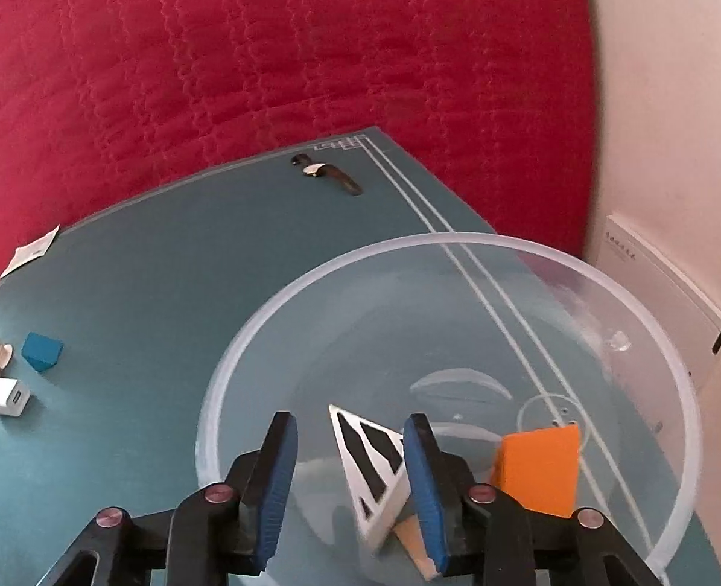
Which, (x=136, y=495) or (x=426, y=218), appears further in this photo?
(x=426, y=218)

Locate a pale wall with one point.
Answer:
(709, 98)

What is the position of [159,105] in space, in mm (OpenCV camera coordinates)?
(-341, -334, 519)

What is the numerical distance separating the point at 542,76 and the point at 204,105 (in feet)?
2.051

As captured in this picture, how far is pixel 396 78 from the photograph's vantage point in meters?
0.563

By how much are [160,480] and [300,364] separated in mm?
102

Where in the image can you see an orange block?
(540, 469)

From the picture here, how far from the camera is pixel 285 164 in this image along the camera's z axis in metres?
0.516

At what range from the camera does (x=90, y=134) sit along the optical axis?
0.507m

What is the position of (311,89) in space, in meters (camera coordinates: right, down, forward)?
(-0.078, -0.344, 0.557)

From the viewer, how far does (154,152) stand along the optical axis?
56.1 cm

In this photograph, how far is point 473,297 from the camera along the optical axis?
0.230 m

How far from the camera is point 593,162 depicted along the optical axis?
27.61 inches

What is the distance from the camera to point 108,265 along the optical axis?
0.373 meters

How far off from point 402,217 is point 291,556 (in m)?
0.282

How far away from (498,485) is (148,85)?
705 millimetres

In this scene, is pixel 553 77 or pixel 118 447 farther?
pixel 553 77

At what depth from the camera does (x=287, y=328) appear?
0.201 metres

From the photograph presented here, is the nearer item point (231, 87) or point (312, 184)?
point (312, 184)
